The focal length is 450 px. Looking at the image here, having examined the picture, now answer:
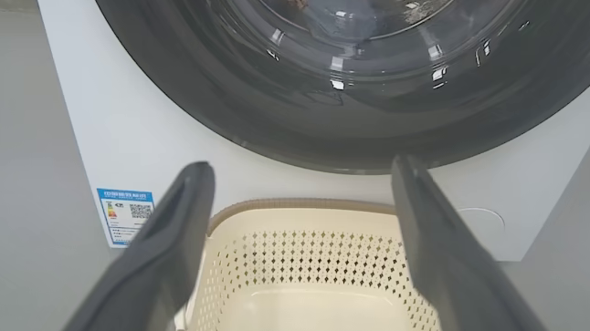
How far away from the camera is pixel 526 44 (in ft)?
1.22

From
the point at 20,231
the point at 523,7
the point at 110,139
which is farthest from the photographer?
the point at 20,231

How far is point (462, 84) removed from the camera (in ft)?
1.32

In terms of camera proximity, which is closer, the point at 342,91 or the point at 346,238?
the point at 342,91

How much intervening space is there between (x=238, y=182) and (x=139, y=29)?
0.718 ft

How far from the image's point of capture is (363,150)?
17.27 inches

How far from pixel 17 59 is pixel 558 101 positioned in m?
0.98

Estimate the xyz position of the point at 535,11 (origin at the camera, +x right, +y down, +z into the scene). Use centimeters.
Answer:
(20.6, -13.0, 35.4)

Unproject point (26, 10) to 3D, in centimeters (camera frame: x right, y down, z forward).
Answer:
(-64.4, -36.8, 103.4)

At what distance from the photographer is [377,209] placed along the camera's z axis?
0.54 metres

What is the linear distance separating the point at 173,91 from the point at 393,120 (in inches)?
8.16

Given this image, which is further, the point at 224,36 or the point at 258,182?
the point at 258,182

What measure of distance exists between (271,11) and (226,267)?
31.2 centimetres

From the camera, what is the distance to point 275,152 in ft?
1.47

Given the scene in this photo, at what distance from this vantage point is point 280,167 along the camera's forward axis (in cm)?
51.2

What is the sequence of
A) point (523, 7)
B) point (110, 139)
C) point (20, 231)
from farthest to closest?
point (20, 231)
point (110, 139)
point (523, 7)

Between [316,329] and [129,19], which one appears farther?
[316,329]

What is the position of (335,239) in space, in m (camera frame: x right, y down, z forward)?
(0.051, 0.090, 0.568)

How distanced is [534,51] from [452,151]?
0.12m

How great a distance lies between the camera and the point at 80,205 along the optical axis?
678 millimetres

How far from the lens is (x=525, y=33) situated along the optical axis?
14.45 inches

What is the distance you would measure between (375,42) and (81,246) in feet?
1.59

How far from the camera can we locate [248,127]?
1.407 feet
